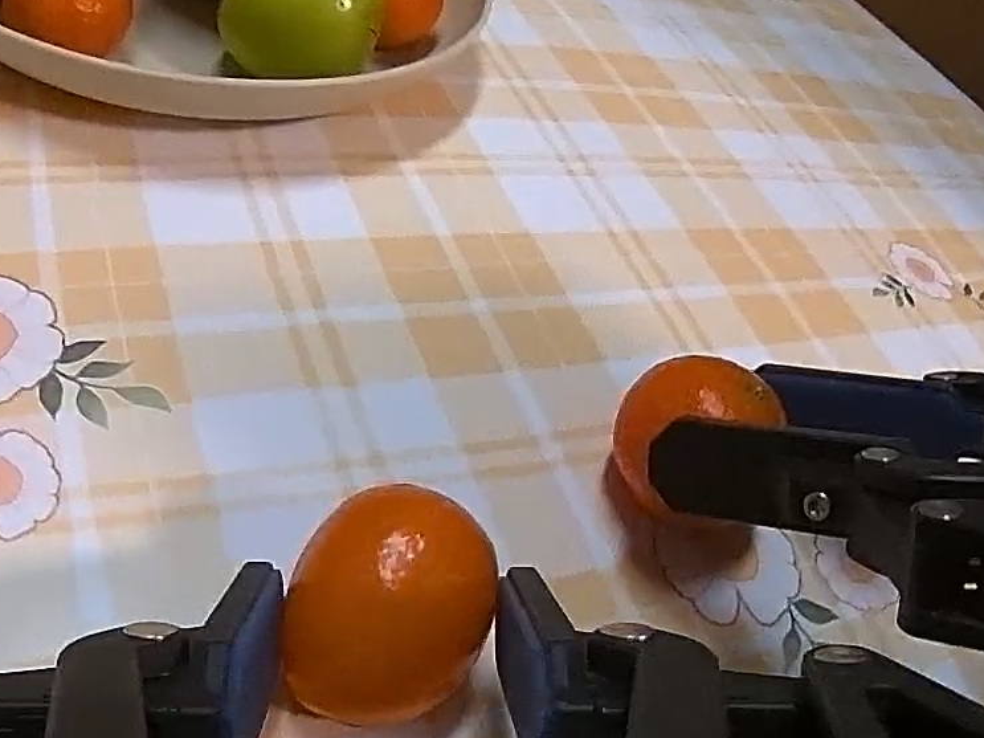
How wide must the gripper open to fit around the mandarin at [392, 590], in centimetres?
about 3.2 cm
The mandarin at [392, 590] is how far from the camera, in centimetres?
about 14.5 cm
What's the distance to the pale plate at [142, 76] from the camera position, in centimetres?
about 24.7 cm
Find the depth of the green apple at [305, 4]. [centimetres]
about 26.6 cm
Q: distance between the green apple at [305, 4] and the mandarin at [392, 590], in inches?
about 7.1 in
